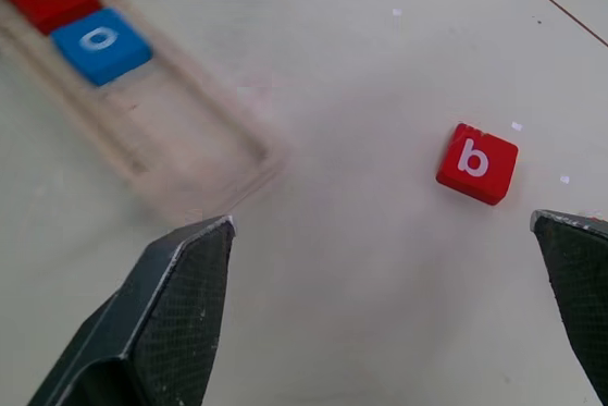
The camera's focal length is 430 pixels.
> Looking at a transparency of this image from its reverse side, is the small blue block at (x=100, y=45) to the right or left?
right
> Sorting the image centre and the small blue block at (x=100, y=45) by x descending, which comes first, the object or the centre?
the centre
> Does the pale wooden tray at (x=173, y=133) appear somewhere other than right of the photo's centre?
yes
